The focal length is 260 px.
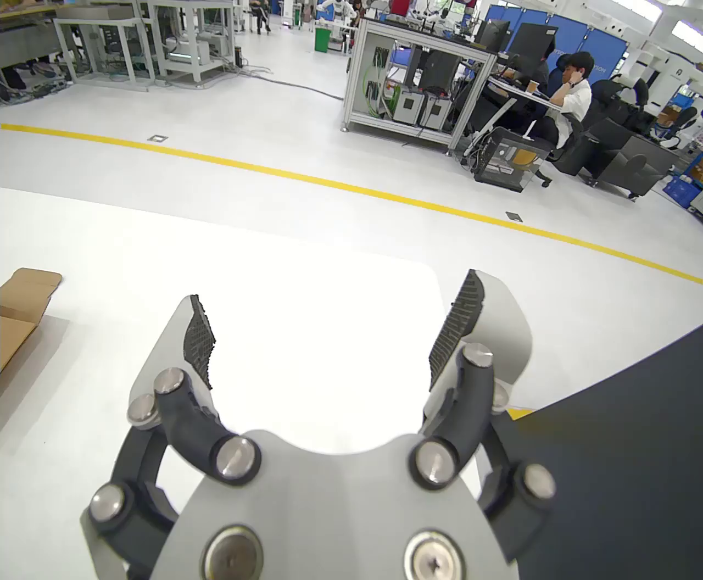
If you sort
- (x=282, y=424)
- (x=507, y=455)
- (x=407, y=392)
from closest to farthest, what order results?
(x=507, y=455), (x=282, y=424), (x=407, y=392)

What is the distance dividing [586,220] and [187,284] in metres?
3.172

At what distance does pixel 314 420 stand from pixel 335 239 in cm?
129.0

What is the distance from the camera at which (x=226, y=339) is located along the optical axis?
0.337 m

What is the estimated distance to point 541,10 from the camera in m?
3.642

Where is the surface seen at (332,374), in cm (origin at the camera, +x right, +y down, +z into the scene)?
(-1.0, 11.4, 32.6)

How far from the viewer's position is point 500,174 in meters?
2.320

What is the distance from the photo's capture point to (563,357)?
123.0 centimetres

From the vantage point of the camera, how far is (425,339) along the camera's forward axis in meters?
0.379

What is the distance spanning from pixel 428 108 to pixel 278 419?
9.463 feet

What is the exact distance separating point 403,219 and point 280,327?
1.560 m

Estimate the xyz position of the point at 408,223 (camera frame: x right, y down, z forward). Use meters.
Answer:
(0.447, -0.383, 1.734)

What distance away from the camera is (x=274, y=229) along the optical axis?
4.907 ft

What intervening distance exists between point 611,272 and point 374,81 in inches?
98.32

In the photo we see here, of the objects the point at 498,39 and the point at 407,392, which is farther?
the point at 498,39

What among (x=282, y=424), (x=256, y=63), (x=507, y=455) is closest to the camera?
(x=507, y=455)

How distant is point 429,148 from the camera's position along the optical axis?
270.5 cm

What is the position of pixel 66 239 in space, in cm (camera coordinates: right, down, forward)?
(-43.7, -6.9, 40.3)

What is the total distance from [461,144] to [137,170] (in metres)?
2.813

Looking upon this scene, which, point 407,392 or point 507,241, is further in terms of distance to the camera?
point 507,241

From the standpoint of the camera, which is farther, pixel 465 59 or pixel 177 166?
pixel 465 59

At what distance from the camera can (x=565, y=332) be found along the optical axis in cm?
134.1

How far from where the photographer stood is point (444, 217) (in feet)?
6.133
